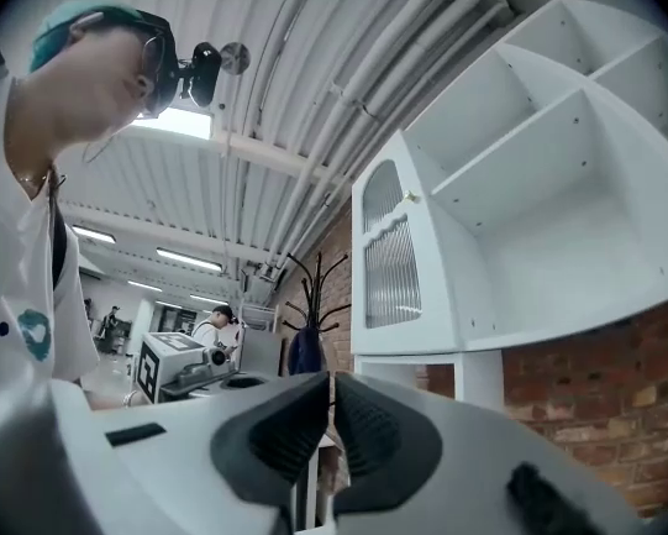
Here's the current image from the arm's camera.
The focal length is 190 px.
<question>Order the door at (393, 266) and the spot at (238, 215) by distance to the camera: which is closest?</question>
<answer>The door at (393, 266)</answer>
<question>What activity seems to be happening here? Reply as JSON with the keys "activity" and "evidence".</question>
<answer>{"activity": "unclear; possibly a person operating or demonstrating with a gripper near a white cabinet", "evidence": ["gripper jaws in the foreground holding nothing visible", "person wearing head-mounted gear close to the camera", "white cabinet with empty shelves"]}</answer>
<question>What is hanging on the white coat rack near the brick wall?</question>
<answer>The rack is black; something dark blue hangs on it.</answer>
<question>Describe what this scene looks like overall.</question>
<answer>This is a wide-angle, low view of a workshop-like indoor space with a white corrugated ceiling, exposed pipes and a brick wall. A white cabinet with open shelves stands on the right, and a person wearing head-mounted gear leans in on the left. Dark gripper jaws are in the foreground, with a coat rack and another person farther back.</answer>
